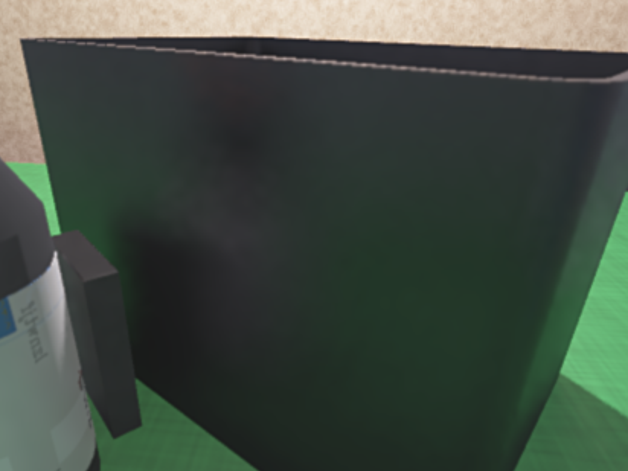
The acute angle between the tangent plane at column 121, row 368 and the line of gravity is 0 degrees.
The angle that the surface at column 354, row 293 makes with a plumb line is 0 degrees.
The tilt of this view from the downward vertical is 66 degrees.
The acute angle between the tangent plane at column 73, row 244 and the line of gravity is 90 degrees.
